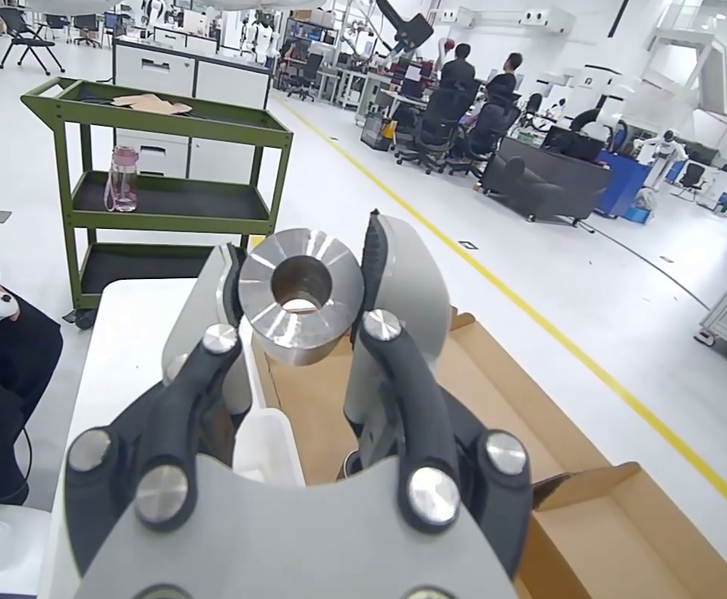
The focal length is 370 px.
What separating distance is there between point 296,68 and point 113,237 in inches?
189.74

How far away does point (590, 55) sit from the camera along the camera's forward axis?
181.41 inches

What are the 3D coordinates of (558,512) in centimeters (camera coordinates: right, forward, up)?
(21.0, 44.1, -23.1)

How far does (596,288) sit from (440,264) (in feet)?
3.57

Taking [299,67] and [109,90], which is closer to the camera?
[109,90]

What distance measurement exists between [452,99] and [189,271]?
341.0cm

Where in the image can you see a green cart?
(167,163)

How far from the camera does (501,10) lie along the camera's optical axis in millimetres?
5155

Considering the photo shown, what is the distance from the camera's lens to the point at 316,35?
4897mm

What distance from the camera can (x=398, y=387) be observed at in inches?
3.19

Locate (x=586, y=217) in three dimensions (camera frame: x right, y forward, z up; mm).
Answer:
(1992, 3392, 738)

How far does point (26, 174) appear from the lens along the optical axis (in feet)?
5.69

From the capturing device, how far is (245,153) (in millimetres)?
1873

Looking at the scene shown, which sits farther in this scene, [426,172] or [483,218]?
[426,172]

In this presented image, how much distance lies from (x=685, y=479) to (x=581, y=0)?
5904mm

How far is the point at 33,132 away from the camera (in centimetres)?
211.8

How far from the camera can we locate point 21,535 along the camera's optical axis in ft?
1.56

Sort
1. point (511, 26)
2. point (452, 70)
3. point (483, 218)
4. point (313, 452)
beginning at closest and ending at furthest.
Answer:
point (313, 452)
point (483, 218)
point (452, 70)
point (511, 26)

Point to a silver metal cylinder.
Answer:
(301, 307)
